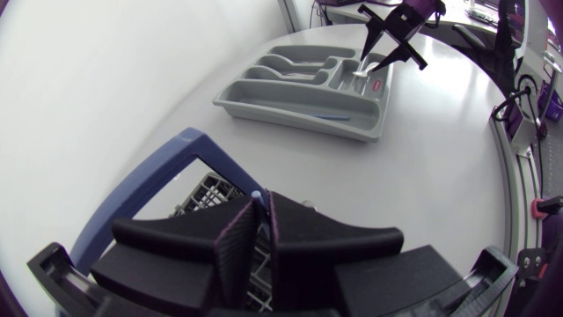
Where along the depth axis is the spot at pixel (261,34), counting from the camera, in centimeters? 96.7 cm
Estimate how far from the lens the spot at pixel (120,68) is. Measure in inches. 17.4 in
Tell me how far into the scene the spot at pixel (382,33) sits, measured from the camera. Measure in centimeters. 28.4 cm
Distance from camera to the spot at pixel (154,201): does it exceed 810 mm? No
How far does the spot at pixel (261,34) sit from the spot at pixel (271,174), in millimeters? 910 mm
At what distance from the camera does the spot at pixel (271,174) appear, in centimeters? 32.3 cm
